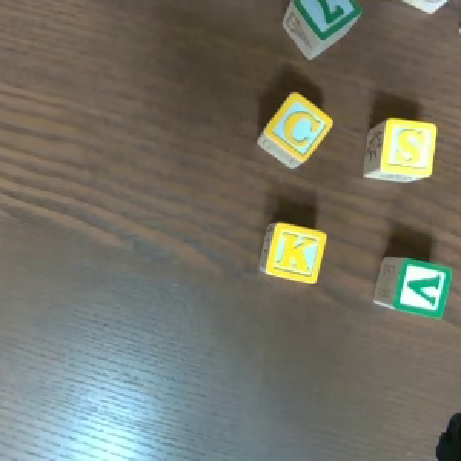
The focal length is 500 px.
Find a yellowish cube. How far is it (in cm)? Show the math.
Pixel: (294, 249)
Endpoints: (263, 245), (321, 259)
Apparent span = sqrt((321 - 263)**2 + (259 - 245)**2) = 60 px
True span ~ 3.4 cm
Depth = focal length * true span / apparent span = 500 * 3.4 / 60 = 28.3 cm
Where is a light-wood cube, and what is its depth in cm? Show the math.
Pixel: (398, 155)
Endpoints: (366, 146), (434, 155)
Apparent span = sqrt((434 - 366)**2 + (155 - 146)**2) = 69 px
True span ~ 3.9 cm
Depth = focal length * true span / apparent span = 500 * 3.9 / 69 = 28.3 cm
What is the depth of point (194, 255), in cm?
31.6
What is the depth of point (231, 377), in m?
0.320
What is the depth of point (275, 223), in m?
0.286
